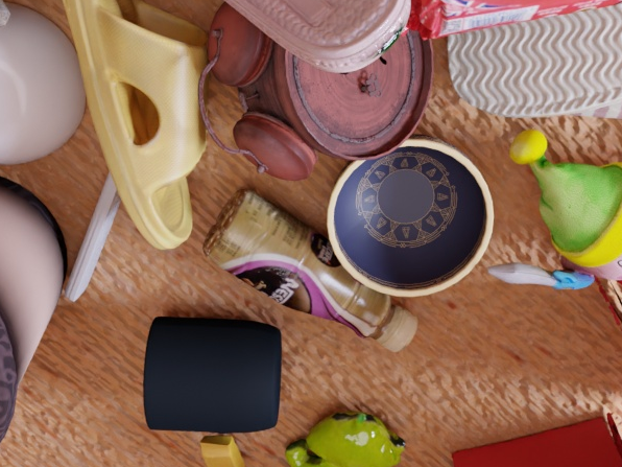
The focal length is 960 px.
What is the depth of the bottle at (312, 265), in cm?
69.9
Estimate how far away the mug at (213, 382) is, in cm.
73.2
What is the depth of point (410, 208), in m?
0.644
